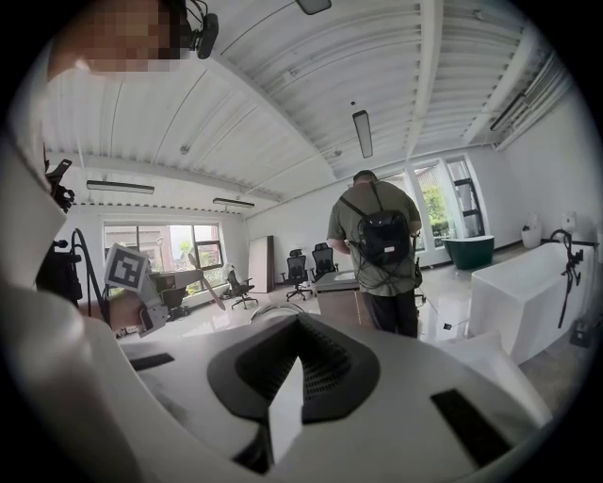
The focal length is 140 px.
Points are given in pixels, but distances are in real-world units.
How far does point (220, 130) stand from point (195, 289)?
360.4 cm

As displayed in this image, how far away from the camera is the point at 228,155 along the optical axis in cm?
181.4

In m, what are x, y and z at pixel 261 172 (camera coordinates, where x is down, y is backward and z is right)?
(-1.301, -2.531, -0.790)

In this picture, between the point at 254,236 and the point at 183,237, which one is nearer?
the point at 183,237

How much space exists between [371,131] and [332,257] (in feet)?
8.14

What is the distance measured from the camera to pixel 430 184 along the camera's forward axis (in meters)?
2.50

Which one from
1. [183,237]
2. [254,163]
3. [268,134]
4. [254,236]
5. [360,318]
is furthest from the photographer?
[254,236]

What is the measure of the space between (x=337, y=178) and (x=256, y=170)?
185.2 cm

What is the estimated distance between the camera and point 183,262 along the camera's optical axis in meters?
2.95

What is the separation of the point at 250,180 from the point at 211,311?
2.91m

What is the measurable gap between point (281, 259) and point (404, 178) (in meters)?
3.88

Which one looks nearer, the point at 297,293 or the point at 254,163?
the point at 254,163

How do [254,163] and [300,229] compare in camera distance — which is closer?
[254,163]

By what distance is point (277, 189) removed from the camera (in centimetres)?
337.1

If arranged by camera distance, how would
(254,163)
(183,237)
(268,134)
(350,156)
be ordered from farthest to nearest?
(183,237) → (350,156) → (254,163) → (268,134)

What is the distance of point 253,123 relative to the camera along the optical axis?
54.73 inches

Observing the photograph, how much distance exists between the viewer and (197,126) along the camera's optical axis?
1146mm

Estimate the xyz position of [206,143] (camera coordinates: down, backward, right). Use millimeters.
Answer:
(-1256, -1445, -1253)

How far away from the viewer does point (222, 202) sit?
2.56 m

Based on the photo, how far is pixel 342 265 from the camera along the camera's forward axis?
3379 millimetres

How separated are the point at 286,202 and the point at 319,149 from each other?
1.95m

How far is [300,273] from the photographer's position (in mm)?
3156

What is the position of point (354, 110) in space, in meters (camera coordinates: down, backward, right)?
(-1.703, -1.433, 0.690)
